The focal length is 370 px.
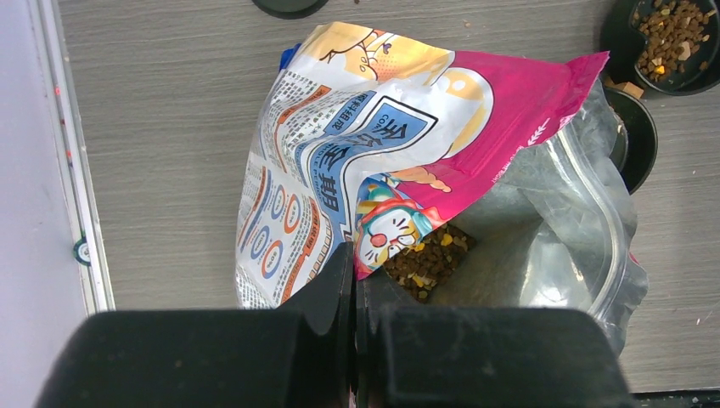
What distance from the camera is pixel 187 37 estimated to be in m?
0.41

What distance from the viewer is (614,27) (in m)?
0.39

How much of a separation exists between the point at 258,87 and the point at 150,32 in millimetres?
135

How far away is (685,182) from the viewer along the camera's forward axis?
442 millimetres

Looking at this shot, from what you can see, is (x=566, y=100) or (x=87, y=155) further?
(x=87, y=155)

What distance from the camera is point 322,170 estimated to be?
5.91 inches

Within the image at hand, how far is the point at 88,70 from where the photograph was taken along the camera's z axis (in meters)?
0.42

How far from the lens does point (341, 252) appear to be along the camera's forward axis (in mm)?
126

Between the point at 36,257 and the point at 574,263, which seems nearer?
the point at 574,263

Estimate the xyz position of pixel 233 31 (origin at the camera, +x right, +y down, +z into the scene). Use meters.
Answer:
(-0.143, -0.197, 0.413)

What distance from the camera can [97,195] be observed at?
0.44 metres

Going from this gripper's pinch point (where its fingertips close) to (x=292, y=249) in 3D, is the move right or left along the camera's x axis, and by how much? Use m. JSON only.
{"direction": "left", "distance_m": 0.028}

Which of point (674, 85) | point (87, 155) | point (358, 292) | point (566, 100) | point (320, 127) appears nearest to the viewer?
point (358, 292)

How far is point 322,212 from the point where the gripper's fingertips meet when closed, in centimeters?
1.9

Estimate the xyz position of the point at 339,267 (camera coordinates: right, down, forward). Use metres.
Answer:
(-0.006, 0.019, 0.113)

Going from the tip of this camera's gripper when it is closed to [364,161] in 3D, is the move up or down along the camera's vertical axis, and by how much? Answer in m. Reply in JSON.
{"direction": "up", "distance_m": 0.035}

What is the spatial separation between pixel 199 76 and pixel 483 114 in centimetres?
37.7

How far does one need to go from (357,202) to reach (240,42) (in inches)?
14.31

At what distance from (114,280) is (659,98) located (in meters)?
0.70

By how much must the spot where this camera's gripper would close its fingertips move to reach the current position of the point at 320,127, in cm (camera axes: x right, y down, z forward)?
(-1.5, -5.4, 2.1)

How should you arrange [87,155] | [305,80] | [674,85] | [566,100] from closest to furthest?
1. [566,100]
2. [305,80]
3. [674,85]
4. [87,155]

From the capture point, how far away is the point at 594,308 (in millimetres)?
175

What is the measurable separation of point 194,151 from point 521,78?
0.39 m

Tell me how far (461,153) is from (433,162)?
0.01 metres

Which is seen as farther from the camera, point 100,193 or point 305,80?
point 100,193

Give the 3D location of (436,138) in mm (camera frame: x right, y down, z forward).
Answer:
(31, -26, 147)

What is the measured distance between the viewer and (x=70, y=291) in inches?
19.19
